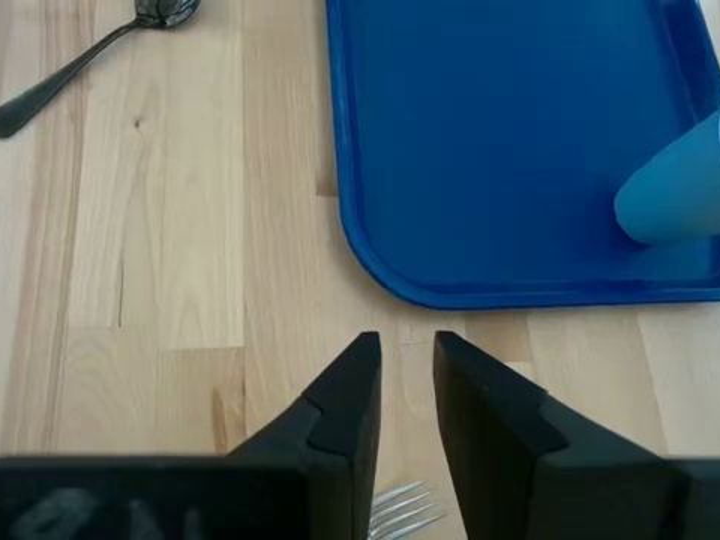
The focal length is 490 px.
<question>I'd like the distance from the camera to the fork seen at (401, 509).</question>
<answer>28.7 cm</answer>
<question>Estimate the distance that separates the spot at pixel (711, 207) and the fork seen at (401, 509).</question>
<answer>27.1 cm</answer>
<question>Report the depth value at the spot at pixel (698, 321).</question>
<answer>37.1 cm</answer>
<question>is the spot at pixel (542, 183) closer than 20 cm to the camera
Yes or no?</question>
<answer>no</answer>
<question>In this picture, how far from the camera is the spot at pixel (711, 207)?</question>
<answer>30.1 cm</answer>
